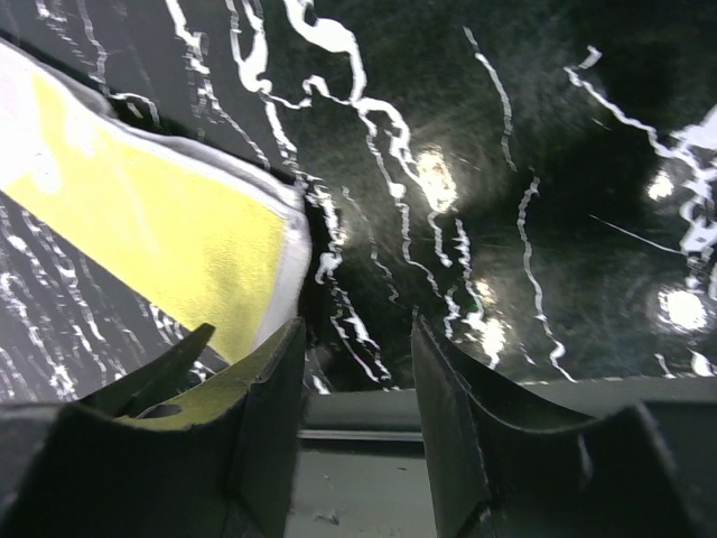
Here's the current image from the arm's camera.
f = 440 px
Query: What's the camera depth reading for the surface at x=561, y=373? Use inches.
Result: about 7.4 inches
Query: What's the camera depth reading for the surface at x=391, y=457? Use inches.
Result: about 10.3 inches
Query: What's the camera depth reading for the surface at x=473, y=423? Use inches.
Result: about 2.9 inches
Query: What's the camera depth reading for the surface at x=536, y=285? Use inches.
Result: about 7.1 inches
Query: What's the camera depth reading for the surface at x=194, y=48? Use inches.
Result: about 8.8 inches
